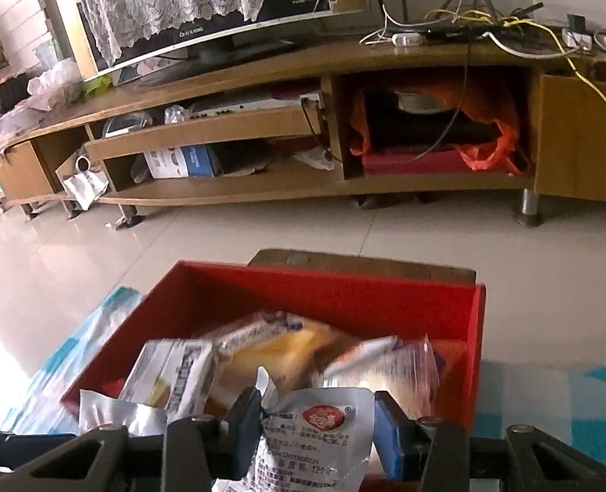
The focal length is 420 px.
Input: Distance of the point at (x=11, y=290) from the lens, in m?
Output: Close to 1.161 metres.
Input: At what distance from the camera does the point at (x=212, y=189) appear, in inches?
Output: I'd estimate 40.1 inches.
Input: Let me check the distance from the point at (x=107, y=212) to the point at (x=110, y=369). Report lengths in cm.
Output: Roughly 120.7 centimetres.
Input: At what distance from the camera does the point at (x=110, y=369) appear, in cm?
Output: Roughly 30.9 centimetres from the viewpoint.
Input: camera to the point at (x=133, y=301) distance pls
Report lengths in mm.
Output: 480 millimetres.
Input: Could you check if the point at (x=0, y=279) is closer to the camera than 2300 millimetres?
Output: yes
